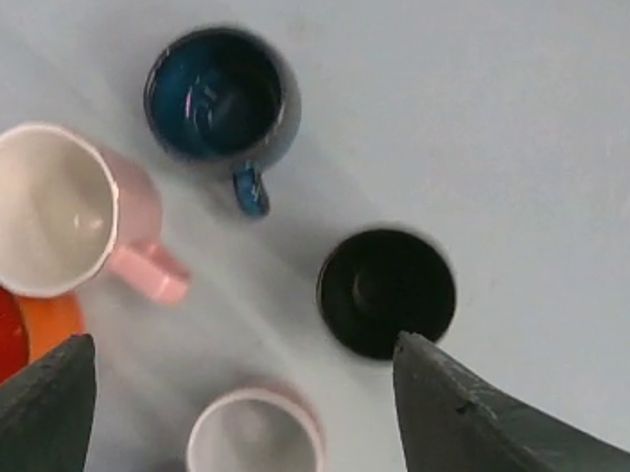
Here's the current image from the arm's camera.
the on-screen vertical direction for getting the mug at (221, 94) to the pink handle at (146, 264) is down
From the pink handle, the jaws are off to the right as seen in the photo.
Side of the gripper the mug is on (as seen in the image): left
